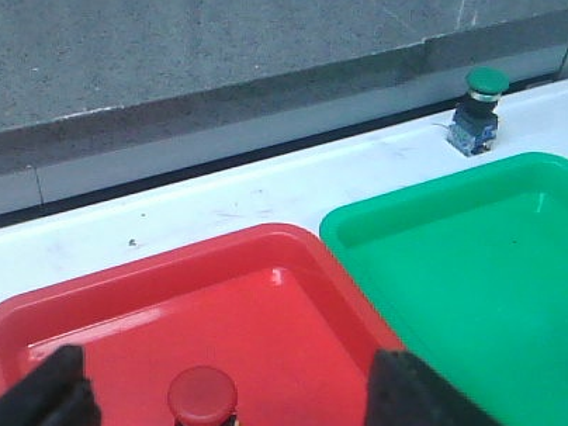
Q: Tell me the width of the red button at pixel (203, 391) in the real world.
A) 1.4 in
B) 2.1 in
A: A)
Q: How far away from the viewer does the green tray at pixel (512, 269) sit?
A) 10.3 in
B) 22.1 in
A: B)
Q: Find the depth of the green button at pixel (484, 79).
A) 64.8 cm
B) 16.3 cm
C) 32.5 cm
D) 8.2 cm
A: A)
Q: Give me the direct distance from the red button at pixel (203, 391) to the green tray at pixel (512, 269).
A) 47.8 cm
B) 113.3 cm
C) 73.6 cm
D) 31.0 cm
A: D)
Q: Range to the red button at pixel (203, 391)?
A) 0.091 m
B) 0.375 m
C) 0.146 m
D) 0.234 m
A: B)
